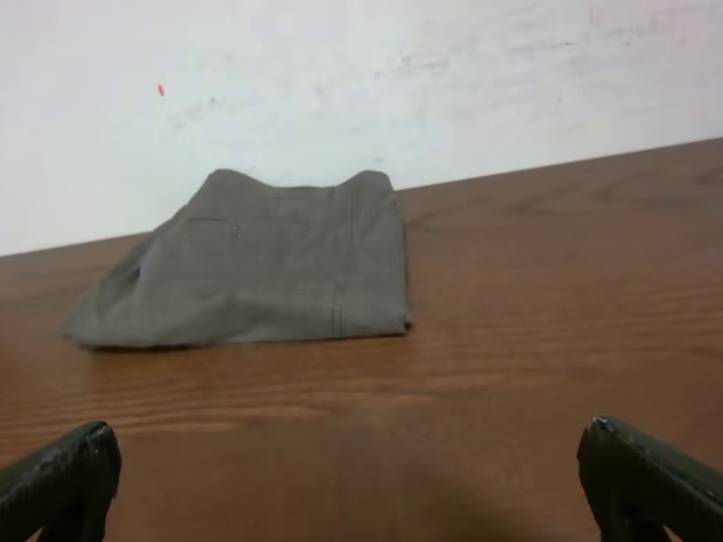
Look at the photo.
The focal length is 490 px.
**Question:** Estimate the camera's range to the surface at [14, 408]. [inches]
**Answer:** 14.3 inches

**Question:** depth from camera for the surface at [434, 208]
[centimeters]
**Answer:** 54.9 centimeters

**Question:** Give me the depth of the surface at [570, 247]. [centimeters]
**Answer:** 44.7 centimeters

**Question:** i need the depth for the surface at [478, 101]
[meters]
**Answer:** 0.556 meters

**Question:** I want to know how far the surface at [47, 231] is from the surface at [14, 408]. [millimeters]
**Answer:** 314 millimeters

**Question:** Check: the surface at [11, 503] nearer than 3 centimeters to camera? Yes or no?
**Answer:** No

